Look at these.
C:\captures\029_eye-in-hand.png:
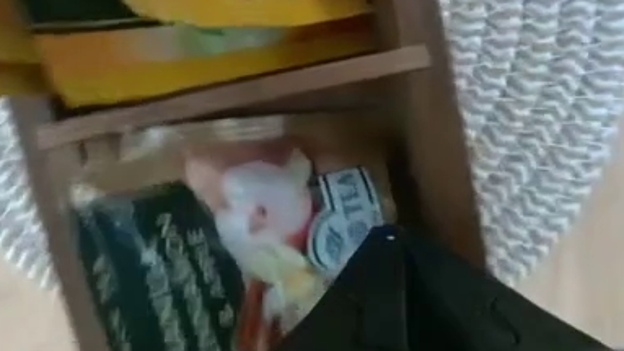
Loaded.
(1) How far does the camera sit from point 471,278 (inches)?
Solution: About 3.0 inches
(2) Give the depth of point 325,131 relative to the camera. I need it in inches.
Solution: About 4.2 inches
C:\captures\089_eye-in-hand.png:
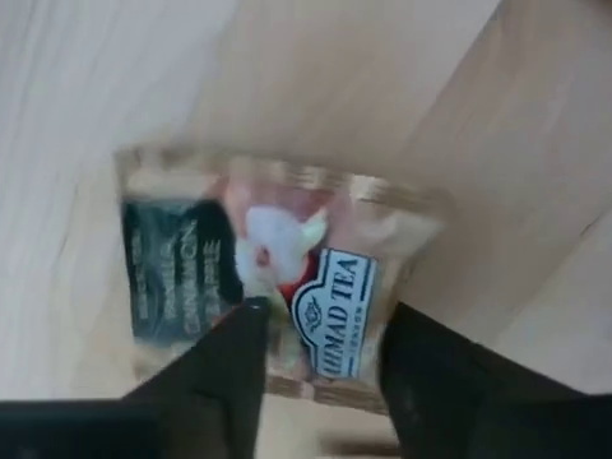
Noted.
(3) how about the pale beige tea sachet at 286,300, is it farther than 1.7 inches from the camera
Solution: Yes
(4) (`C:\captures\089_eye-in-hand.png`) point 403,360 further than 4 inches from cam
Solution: No
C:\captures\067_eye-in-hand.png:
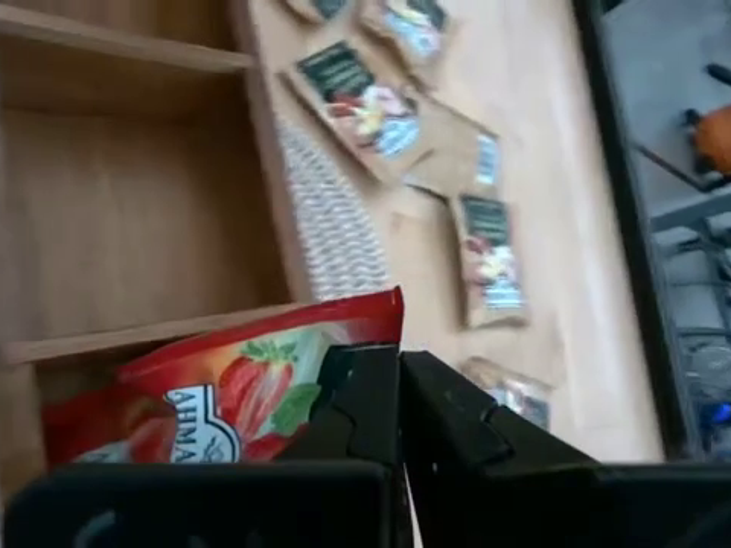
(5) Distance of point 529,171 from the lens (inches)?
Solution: About 13.8 inches
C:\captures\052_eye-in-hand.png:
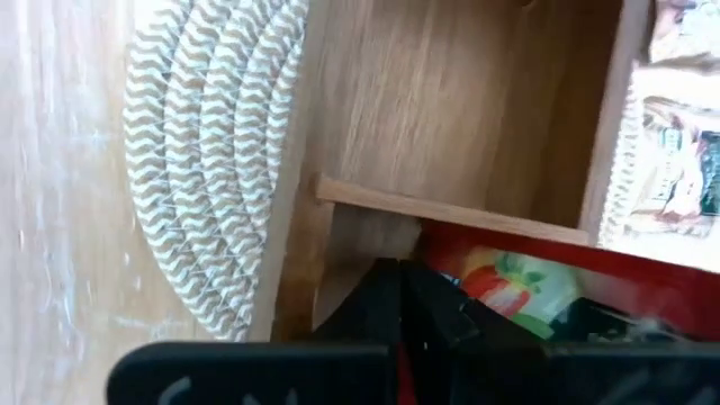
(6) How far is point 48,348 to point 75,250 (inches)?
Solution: About 1.2 inches
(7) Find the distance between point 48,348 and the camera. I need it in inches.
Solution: About 4.2 inches
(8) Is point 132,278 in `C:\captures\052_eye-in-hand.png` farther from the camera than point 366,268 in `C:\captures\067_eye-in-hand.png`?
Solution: No
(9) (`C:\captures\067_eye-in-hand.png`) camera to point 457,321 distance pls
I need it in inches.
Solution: About 10.3 inches
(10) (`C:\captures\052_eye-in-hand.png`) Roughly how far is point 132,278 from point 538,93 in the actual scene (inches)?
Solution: About 5.7 inches
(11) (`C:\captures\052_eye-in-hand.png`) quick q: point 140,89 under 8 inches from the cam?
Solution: Yes
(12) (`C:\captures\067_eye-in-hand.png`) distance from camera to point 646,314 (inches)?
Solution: About 15.4 inches
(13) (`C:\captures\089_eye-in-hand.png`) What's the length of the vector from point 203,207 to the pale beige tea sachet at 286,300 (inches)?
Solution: About 1.0 inches
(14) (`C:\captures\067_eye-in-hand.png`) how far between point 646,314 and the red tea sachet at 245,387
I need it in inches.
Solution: About 14.8 inches
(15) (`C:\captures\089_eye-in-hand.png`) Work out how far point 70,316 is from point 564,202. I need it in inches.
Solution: About 4.6 inches
